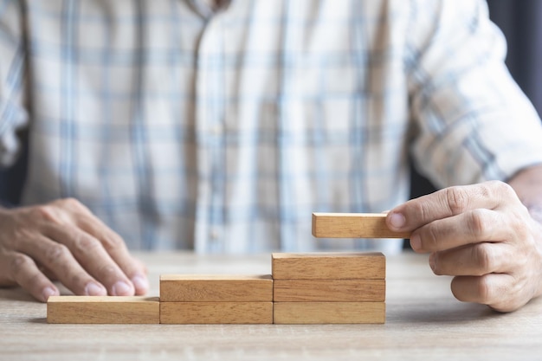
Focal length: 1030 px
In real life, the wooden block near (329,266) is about 0.075 m long.
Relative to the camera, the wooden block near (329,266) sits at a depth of 0.676 m.
